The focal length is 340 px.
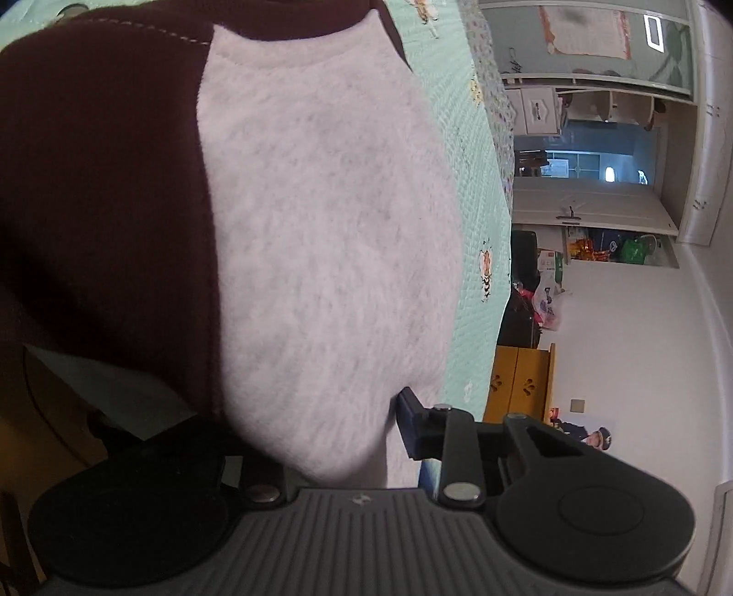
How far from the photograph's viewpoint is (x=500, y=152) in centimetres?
100.7

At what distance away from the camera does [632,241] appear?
2124mm

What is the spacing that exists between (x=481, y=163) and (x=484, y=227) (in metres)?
0.152

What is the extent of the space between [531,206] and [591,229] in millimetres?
579

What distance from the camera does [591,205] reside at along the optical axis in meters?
2.360

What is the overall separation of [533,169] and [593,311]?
2322 mm

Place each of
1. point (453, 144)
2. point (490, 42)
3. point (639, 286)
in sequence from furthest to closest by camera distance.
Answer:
1. point (639, 286)
2. point (490, 42)
3. point (453, 144)

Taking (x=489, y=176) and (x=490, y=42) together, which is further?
(x=490, y=42)

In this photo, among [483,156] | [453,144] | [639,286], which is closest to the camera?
[453,144]

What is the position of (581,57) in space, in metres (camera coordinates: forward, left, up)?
(1.412, -1.466, 1.681)

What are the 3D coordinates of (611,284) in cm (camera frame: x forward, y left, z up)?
(207.1, -191.0, 20.7)

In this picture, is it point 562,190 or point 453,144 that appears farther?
point 562,190

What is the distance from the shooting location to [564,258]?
7.804 ft

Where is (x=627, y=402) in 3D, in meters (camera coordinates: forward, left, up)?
(1.534, -1.610, -0.548)

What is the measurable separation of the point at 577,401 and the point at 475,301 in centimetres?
157.2

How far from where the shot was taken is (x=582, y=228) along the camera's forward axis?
2.400 metres

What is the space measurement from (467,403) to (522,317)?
1.009m

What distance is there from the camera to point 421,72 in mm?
361

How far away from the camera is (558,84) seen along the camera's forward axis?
1657mm

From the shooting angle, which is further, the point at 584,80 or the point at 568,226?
the point at 568,226

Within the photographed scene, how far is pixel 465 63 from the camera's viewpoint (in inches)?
24.29

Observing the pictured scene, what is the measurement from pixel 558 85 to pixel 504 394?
2069mm

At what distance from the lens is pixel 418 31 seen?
14.06 inches
